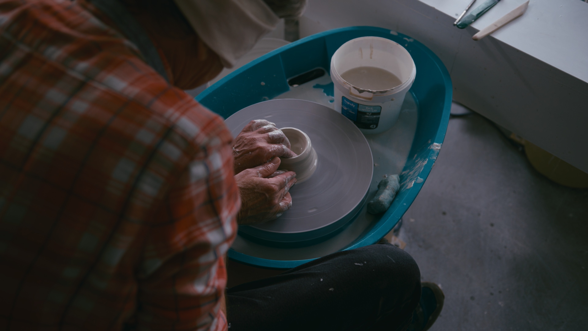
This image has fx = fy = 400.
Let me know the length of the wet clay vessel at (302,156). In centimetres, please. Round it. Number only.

10

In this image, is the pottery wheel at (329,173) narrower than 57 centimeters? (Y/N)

Y

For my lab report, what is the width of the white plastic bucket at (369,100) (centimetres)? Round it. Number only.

17

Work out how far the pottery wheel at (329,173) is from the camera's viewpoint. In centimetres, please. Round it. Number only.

79

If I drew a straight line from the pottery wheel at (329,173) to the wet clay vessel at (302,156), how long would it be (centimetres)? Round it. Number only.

8

